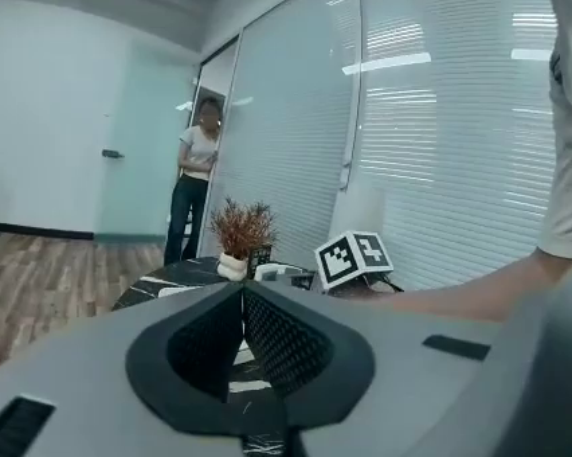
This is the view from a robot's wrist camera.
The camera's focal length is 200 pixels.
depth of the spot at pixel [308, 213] The spot at pixel [308, 213] sits about 97.2 centimeters away.
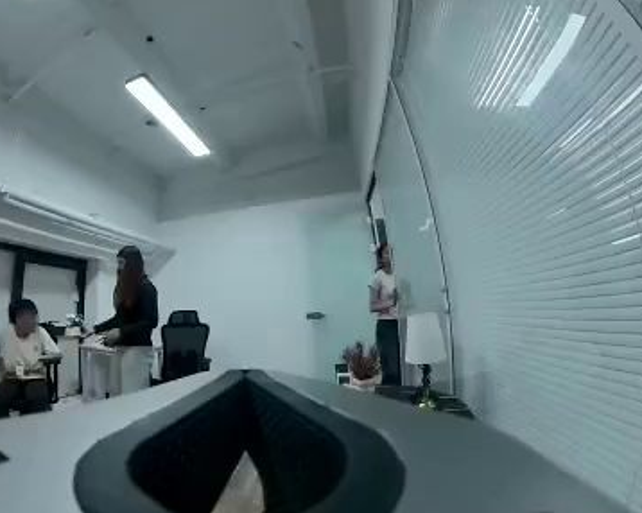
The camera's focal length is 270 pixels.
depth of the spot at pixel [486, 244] The spot at pixel [486, 244] sits about 91.0 centimeters away.
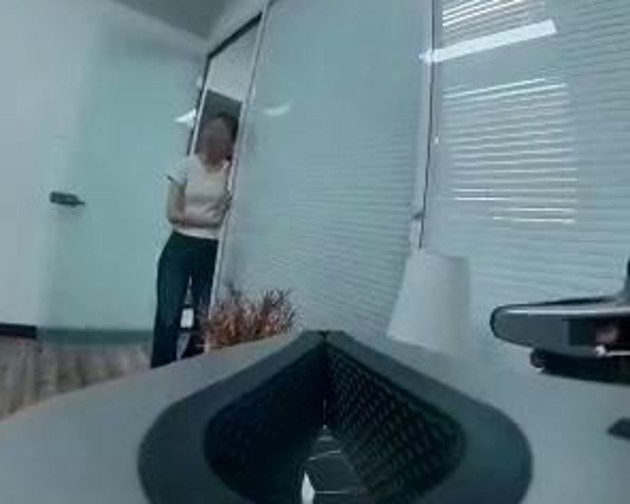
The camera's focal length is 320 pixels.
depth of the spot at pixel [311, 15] The spot at pixel [311, 15] sits about 122.8 centimeters away.
